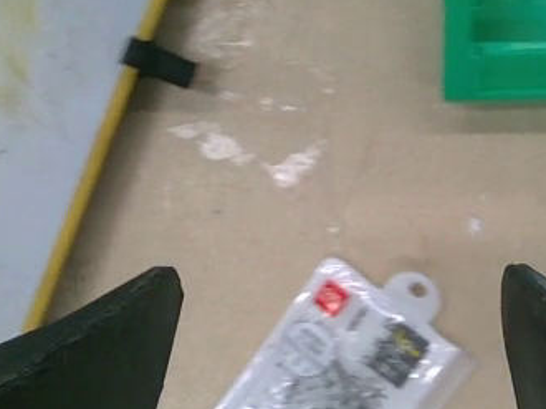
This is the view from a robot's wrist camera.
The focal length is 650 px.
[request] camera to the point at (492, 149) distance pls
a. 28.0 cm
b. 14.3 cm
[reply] a
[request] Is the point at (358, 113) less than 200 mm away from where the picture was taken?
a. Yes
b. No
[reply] b
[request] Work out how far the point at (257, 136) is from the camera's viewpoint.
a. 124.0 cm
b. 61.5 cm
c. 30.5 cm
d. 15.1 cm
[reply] c
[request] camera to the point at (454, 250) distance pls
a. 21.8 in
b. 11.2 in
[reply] b
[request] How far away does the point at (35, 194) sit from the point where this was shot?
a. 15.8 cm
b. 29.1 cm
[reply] b
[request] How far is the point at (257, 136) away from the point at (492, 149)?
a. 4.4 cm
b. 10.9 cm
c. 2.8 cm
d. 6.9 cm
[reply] b
